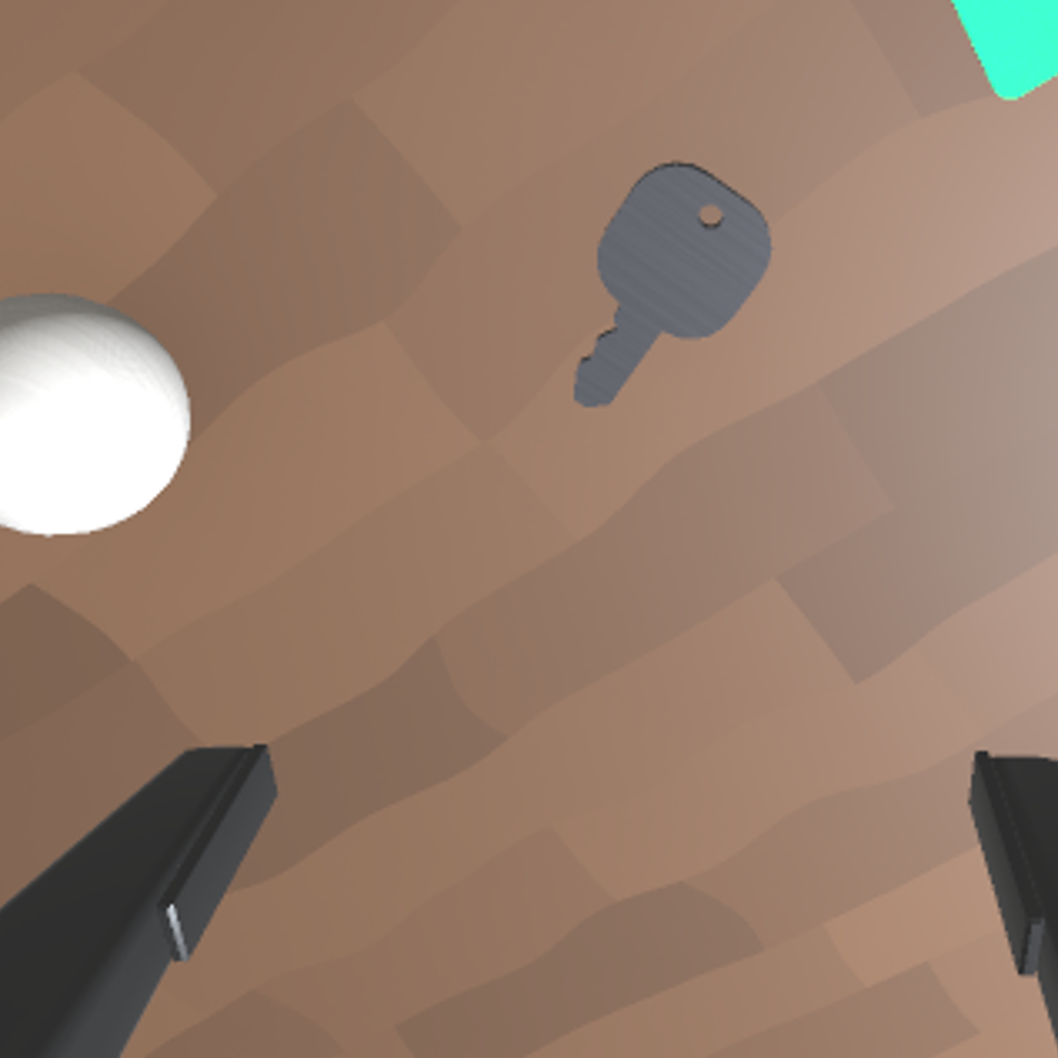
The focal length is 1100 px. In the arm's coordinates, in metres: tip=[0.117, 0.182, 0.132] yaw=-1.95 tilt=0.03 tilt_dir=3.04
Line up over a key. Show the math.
Key: pixel (672, 272)
Going straight down, the gripper lands at: (664, 378)
Offset right in the picture ~ 0.002 m
Offset up in the picture ~ 0.021 m
Picture right, in the arm's axes = (cos(yaw), sin(yaw)) = (cos(-1.95), sin(-1.95)) = (-0.370, -0.929)
Picture up, in the arm's axes = (-sin(yaw), cos(yaw)) = (0.929, -0.370)
Move = offset right * picture right + offset up * picture up = 0.002 * (-0.370, -0.929) + 0.021 * (0.929, -0.370) = (0.019, -0.010) m
New position = tip + move = (0.117, 0.182) + (0.019, -0.010) = (0.136, 0.172) m
Distance to move = sqrt(0.019**2 + (-0.010)**2) = 0.021 m
Lined up already (within 0.02 m)? 0.021 >= 0.02, so no
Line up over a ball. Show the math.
Ball: pixel (51, 415)
Going straight down, the gripper lands at: (664, 378)
Offset right in the picture ~ -0.091 m
Offset up in the picture ~ 0.009 m (measured parallel to the ground, though from here the point appears below the landing spot)
Picture right, in the arm's axes = (cos(yaw), sin(yaw)) = (cos(-1.95), sin(-1.95)) = (-0.370, -0.929)
Picture up, in the arm's axes = (-sin(yaw), cos(yaw)) = (0.929, -0.370)
Move = offset right * picture right + offset up * picture up = -0.091 * (-0.370, -0.929) + 0.009 * (0.929, -0.370) = (0.042, 0.081) m
New position = tip + move = (0.117, 0.182) + (0.042, 0.081) = (0.159, 0.263) m
Distance to move = sqrt(0.042**2 + 0.081**2) = 0.091 m
Lined up already (within 0.02 m)? 0.091 >= 0.02, so no
